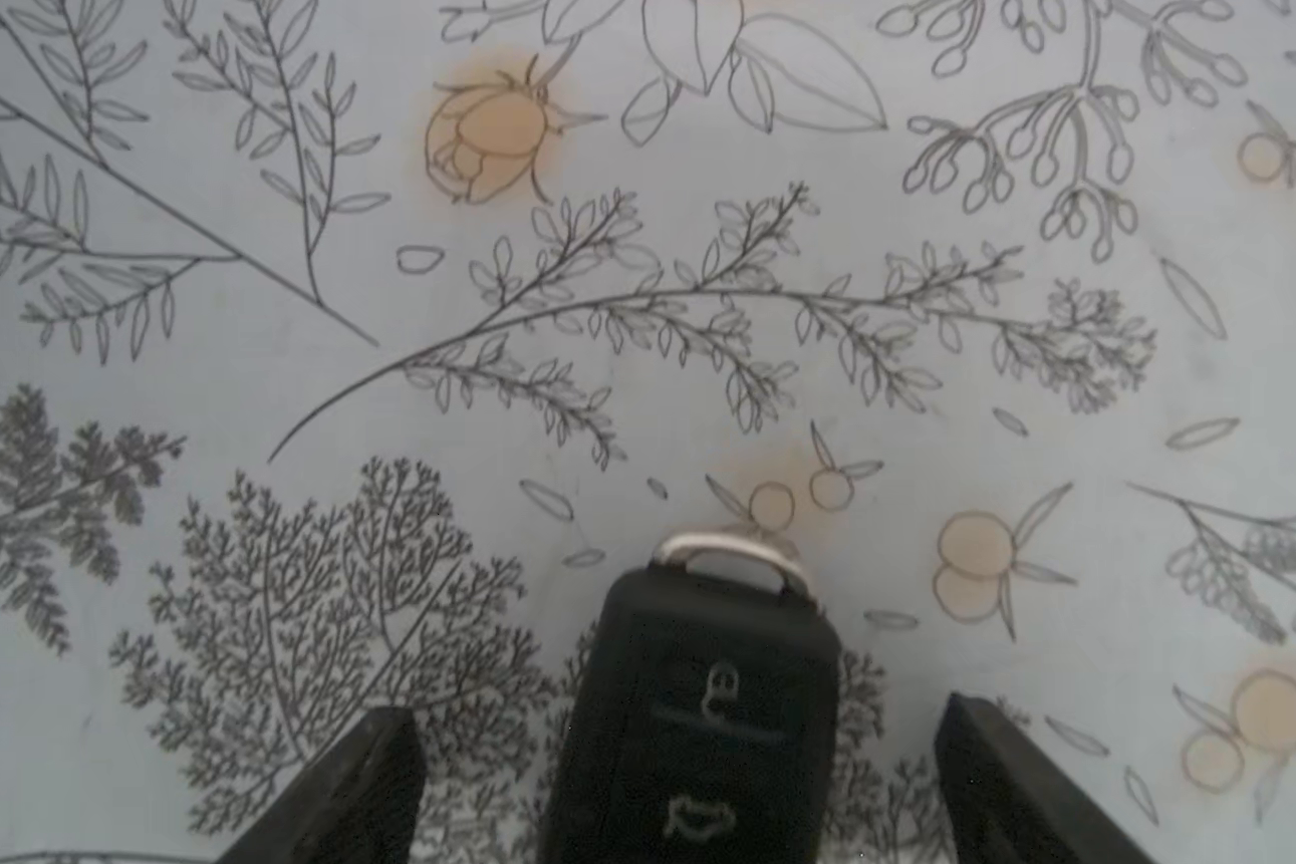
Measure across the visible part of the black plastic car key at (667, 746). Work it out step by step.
Actual span ≈ 3.2 cm
Edge pixels: (568, 730), (829, 774)
Span in the image = √((829 − 568)² + (774 − 730)²) = 265 px
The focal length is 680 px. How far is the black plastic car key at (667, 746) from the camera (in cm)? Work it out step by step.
Depth = focal length × actual span / span in the image = 680 × 3.2 / 265 = 8.2 cm
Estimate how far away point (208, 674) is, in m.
0.096
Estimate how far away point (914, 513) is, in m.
0.097
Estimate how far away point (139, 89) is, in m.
0.101
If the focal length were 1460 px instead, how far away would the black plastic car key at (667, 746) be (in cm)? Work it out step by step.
Depth = focal length × actual span / span in the image = 1460 × 3.2 / 265 = 17.6 cm
